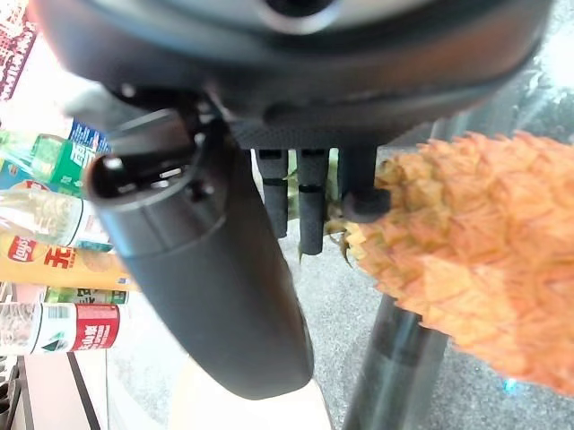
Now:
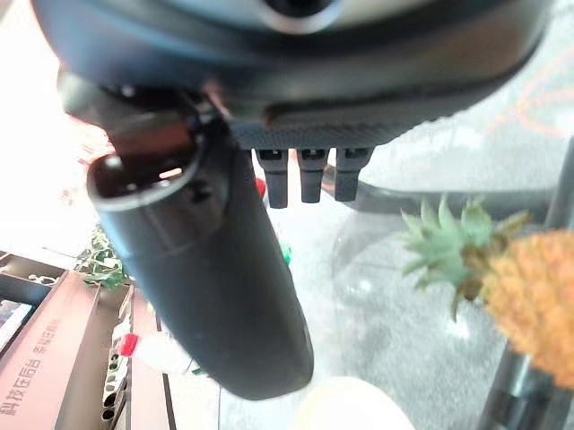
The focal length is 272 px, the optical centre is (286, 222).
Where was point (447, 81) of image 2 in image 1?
on the gripper
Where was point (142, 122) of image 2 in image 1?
on the gripper
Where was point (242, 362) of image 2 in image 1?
on the gripper
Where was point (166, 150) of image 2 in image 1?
on the gripper
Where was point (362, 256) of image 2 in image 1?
hidden
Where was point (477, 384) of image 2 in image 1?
[360, 300]
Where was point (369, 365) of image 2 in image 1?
hidden
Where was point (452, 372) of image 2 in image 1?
[337, 293]
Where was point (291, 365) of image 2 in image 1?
on the gripper
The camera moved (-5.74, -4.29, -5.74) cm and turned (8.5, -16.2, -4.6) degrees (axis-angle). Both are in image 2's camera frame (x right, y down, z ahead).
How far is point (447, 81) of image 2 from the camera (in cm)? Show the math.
In image 1: it moves with the camera, so can't triangulate
Depth ≈ 5.0 cm
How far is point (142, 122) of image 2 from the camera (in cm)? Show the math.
In image 1: it moves with the camera, so can't triangulate
Depth ≈ 5.0 cm
